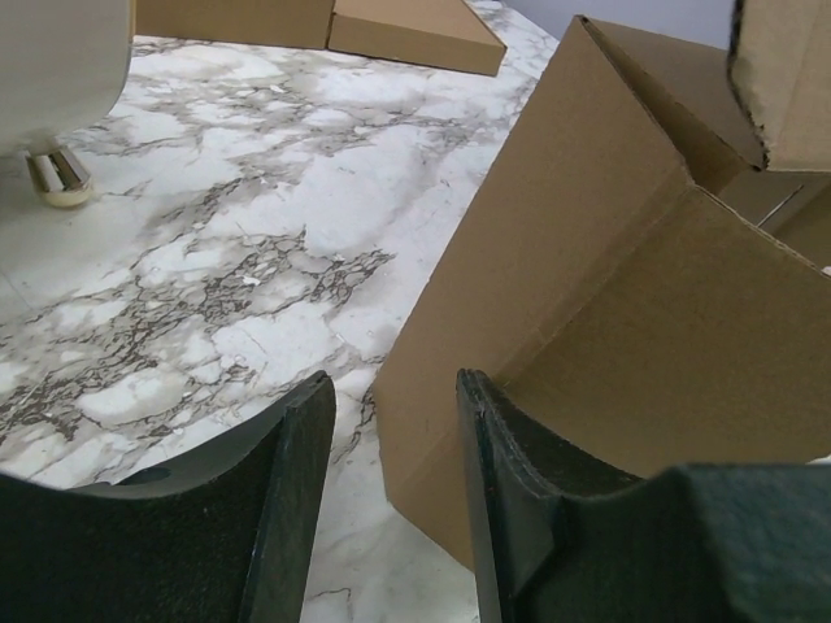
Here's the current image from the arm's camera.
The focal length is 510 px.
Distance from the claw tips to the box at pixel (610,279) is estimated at 68 millimetres.
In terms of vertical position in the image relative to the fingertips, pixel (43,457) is further down.
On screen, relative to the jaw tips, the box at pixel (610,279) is higher.
